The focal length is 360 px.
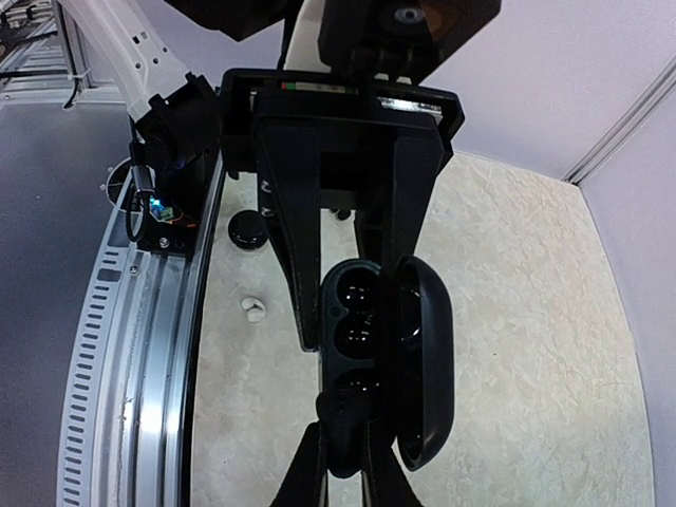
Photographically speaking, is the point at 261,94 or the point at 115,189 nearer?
the point at 261,94

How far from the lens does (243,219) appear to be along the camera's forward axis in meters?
0.41

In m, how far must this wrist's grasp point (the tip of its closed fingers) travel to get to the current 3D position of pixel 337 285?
0.05

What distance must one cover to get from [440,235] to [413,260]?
0.40 m

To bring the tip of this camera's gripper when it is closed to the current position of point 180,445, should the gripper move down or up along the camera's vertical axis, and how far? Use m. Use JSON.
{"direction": "down", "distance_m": 0.132}

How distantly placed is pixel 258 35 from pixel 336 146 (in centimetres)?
44.9

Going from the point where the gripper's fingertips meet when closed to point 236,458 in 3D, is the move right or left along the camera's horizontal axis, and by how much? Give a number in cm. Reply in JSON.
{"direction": "left", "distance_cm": 10.0}

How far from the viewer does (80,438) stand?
0.26m

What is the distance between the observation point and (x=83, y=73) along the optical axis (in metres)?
0.44

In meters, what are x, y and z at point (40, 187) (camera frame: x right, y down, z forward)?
(-0.407, -0.088, 0.368)

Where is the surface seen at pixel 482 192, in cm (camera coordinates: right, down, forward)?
(23.5, -9.8, 56.0)

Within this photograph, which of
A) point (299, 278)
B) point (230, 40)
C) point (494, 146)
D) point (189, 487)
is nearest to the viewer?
point (299, 278)

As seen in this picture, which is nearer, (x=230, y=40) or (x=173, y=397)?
(x=173, y=397)

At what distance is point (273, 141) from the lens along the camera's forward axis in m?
0.12

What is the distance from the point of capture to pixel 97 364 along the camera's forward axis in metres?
0.30

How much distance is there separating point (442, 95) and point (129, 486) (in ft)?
1.29

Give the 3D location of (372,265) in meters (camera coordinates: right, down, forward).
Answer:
(0.010, 0.004, 0.115)

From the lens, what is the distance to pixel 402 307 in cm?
10.8

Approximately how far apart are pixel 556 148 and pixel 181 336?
2.451 ft

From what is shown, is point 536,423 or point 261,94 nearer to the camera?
point 261,94

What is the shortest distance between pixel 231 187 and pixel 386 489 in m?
0.43

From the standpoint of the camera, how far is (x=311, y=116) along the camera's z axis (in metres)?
0.12

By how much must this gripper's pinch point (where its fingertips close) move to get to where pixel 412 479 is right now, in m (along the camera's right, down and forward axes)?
(0.075, 0.185, 0.229)

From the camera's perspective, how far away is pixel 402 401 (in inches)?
3.95

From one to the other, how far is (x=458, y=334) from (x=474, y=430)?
12.0 centimetres

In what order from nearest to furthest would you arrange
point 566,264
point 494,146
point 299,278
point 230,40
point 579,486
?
1. point 299,278
2. point 579,486
3. point 230,40
4. point 566,264
5. point 494,146

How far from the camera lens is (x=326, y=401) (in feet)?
0.31
